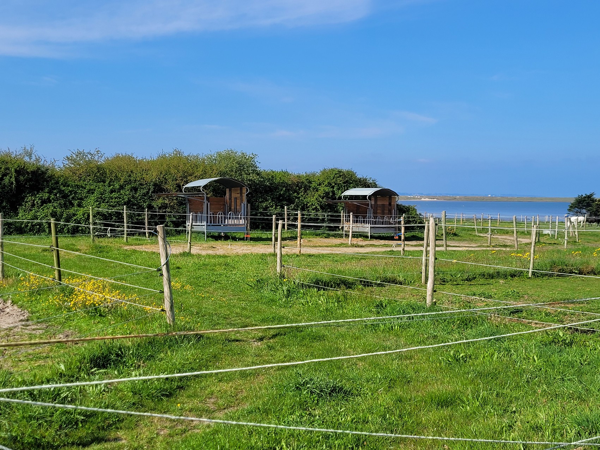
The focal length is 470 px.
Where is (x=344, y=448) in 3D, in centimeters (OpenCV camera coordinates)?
(37, 187, 396)

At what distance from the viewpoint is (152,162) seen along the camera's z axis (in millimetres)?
31672

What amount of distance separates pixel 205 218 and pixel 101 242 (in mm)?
5156

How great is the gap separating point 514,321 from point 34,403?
725cm

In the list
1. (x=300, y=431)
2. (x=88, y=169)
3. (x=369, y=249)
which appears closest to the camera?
(x=300, y=431)

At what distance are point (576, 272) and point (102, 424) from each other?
14.2 m

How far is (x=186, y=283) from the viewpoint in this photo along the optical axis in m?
11.3

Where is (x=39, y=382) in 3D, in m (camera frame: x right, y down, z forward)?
(-2.67, 1.61, 4.86)

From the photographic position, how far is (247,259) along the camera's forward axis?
15.7 m

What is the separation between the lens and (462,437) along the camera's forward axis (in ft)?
13.7

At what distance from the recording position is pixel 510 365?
5.84 m

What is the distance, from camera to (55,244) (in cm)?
944

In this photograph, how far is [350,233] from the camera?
26250mm

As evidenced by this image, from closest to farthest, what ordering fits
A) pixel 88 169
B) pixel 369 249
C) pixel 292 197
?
1. pixel 369 249
2. pixel 88 169
3. pixel 292 197

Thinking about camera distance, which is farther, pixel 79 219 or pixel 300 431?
pixel 79 219

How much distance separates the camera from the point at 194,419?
13.2 feet

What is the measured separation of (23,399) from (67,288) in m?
5.11

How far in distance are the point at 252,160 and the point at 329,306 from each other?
89.1 feet

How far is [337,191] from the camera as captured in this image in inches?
1304

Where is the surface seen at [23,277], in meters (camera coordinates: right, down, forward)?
(-6.07, 1.16, 10.39)

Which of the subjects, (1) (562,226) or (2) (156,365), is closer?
(2) (156,365)

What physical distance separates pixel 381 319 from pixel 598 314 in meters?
3.64

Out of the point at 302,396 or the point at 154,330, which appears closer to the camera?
the point at 302,396
